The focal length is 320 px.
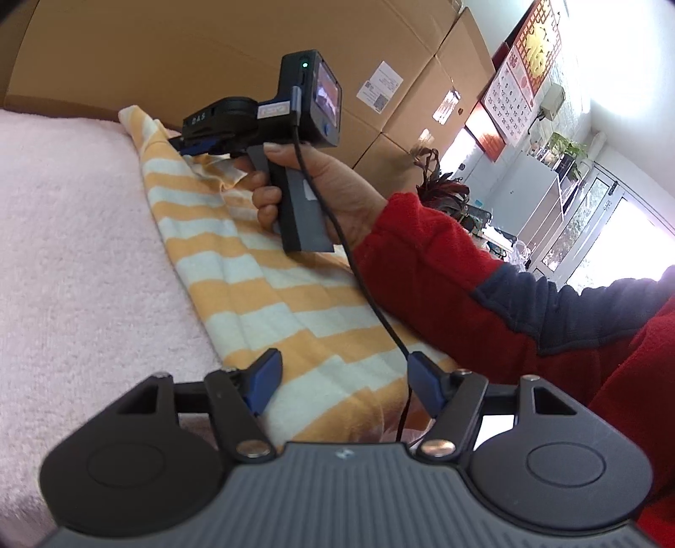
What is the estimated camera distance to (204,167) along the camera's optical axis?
0.996 ft

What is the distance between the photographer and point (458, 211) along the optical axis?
0.757 metres

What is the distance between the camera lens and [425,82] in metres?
0.565

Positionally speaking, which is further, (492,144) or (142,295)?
(492,144)

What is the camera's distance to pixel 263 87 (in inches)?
15.87

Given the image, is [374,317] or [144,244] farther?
[374,317]

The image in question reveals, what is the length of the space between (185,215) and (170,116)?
265 mm

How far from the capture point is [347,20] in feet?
1.229

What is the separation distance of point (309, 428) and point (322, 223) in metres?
0.173

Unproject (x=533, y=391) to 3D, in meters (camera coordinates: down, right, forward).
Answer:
(0.034, 0.057, 0.080)

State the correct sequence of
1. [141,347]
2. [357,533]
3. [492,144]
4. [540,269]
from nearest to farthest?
[357,533] → [141,347] → [492,144] → [540,269]

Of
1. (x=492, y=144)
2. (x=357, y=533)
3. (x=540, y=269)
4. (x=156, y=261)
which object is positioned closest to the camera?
(x=357, y=533)

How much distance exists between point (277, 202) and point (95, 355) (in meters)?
0.191

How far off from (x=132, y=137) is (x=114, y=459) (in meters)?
0.384

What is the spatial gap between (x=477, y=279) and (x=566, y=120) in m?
1.629

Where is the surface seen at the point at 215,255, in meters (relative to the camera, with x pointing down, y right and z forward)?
(-0.018, -0.091, 0.202)

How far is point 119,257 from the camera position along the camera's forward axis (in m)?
0.155

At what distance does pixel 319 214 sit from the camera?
0.852 feet

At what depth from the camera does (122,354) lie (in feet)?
0.368

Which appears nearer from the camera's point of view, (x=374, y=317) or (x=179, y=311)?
(x=179, y=311)

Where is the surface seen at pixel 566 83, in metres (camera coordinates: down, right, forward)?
(-0.926, 1.022, 0.974)

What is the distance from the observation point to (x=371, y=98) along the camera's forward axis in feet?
1.712

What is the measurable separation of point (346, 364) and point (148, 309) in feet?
0.398
